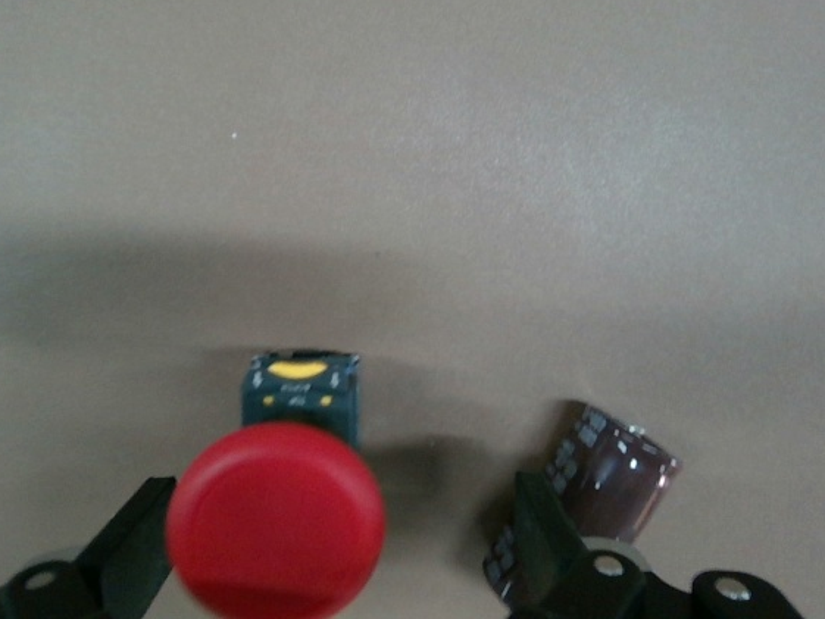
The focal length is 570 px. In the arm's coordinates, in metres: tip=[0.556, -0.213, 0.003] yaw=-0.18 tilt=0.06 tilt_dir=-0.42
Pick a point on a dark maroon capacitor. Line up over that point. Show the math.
Dark maroon capacitor: pixel (616, 465)
Going straight down, the gripper lands at: (349, 469)
Gap right in the picture ≈ 0.074 m
Gap up in the picture ≈ 0.007 m
Picture right, in the arm's axes = (cos(yaw), sin(yaw)) = (cos(-0.18), sin(-0.18)) = (0.984, -0.179)
Picture up, in the arm's axes = (-sin(yaw), cos(yaw)) = (0.179, 0.984)
Move = gap right * picture right + gap up * picture up = 0.074 * (0.984, -0.179) + 0.007 * (0.179, 0.984) = (0.074, -0.006) m
Goal = tip + move = (0.556, -0.213) + (0.074, -0.006) = (0.630, -0.219) m
Length of the move = sqrt(0.074^2 + (-0.006)^2) = 0.074 m
Already lined up (within 0.02 m)? 0.074 >= 0.02, so no
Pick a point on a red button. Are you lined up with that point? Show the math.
Red button: pixel (275, 521)
Going straight down, the gripper lands at: (349, 469)
Gap right in the picture ≈ -0.011 m
Gap up in the picture ≈ 0.026 m, after correcting for the viewing angle (in raw pixels, the point is below the landing spot)
Picture right, in the arm's axes = (cos(yaw), sin(yaw)) = (cos(-0.18), sin(-0.18)) = (0.984, -0.179)
Picture up, in the arm's axes = (-sin(yaw), cos(yaw)) = (0.179, 0.984)
Move = gap right * picture right + gap up * picture up = -0.011 * (0.984, -0.179) + 0.026 * (0.179, 0.984) = (-0.006, 0.028) m
Goal = tip + move = (0.556, -0.213) + (-0.006, 0.028) = (0.550, -0.185) m
Length of the move = sqrt((-0.006)^2 + 0.028^2) = 0.029 m
Lined up (within 0.02 m)? 0.029 >= 0.02, so no
